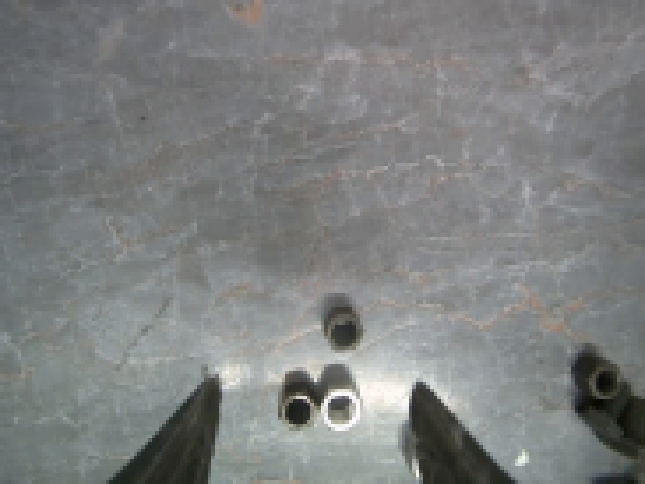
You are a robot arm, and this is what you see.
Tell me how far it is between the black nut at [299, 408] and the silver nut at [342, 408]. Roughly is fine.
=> The silver nut at [342, 408] lies at a distance from the black nut at [299, 408] of about 3 cm.
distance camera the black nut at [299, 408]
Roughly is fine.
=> The depth of the black nut at [299, 408] is 16 cm.
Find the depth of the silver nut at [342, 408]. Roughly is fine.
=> The z-distance from the camera to the silver nut at [342, 408] is 16 cm.
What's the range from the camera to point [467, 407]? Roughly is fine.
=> The distance from the camera to point [467, 407] comes out to 17 cm.
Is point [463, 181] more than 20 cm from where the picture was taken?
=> no
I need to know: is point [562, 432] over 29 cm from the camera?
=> no
